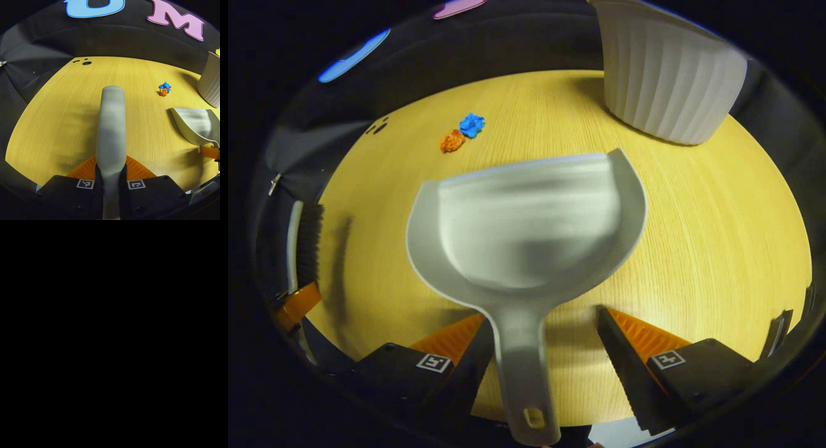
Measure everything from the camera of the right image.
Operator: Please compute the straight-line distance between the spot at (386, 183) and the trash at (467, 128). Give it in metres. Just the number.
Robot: 0.156
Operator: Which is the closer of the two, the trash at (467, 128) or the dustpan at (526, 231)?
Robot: dustpan
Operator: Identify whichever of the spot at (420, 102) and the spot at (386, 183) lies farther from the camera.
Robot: spot at (420, 102)
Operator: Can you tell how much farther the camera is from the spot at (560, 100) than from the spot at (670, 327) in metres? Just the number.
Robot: 0.155
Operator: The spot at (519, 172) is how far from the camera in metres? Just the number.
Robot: 0.177
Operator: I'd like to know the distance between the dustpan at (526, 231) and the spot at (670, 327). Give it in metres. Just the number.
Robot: 0.156
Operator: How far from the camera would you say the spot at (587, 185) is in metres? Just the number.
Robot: 0.168
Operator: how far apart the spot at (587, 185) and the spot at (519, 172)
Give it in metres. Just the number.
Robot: 0.064
